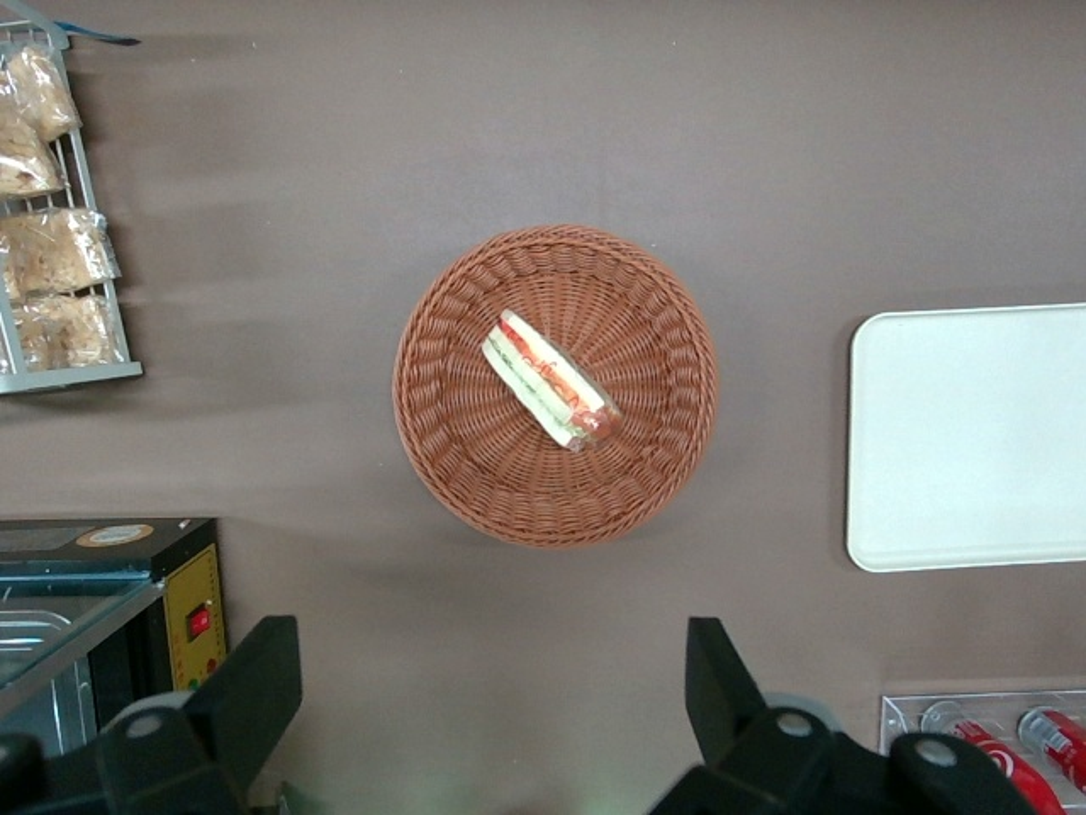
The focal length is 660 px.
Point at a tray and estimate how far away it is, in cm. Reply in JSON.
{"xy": [968, 423], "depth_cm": 63.0}
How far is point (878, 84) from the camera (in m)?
0.583
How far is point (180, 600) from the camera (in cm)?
56.6
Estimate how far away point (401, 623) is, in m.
0.655
